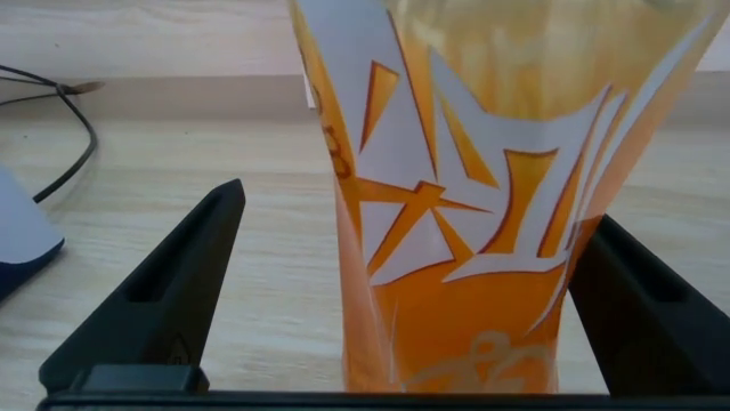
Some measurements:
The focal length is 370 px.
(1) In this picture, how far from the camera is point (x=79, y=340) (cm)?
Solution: 6.8 centimeters
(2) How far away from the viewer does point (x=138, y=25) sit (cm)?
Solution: 46.7 centimeters
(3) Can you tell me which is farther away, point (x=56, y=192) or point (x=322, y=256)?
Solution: point (x=56, y=192)
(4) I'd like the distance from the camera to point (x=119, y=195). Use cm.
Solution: 27.8 centimeters
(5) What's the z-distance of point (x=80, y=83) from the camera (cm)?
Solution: 50.5 centimeters
